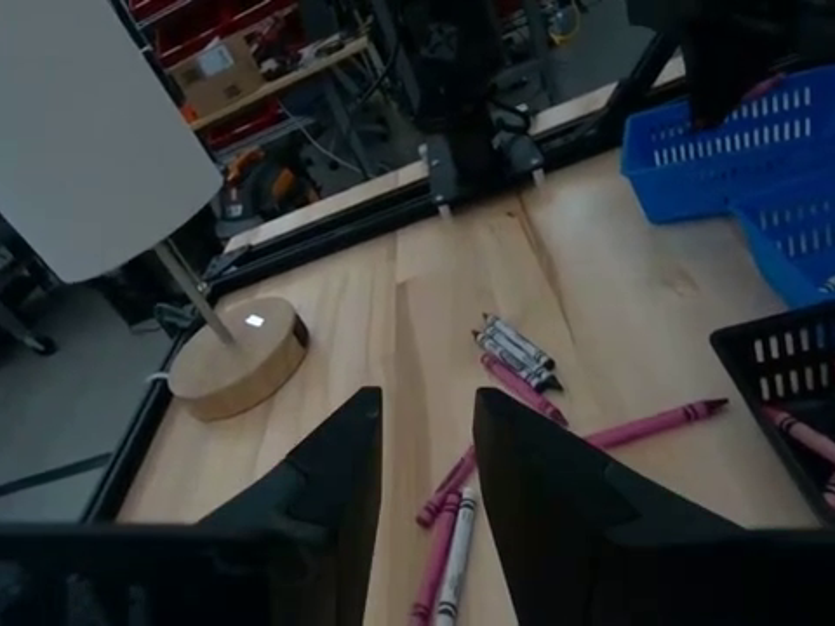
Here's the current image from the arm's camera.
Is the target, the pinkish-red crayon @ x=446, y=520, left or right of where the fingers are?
Looks like right.

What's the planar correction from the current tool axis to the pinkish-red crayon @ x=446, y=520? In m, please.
You'd move 0.026 m to the right and 0.165 m down.

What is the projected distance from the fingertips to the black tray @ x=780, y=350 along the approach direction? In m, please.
The black tray @ x=780, y=350 is 0.163 m ahead.

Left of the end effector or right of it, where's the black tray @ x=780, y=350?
Hmm, right.

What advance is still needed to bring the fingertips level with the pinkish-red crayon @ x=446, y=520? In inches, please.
Roughly 6.6 in.

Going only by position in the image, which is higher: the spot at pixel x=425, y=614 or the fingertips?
The fingertips are higher in the image.

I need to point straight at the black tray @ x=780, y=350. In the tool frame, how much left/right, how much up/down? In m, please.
The in-plane displacement from the gripper axis to the black tray @ x=780, y=350 amounts to 0.189 m to the right and 0.056 m down.

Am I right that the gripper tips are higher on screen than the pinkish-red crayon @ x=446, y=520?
Yes.

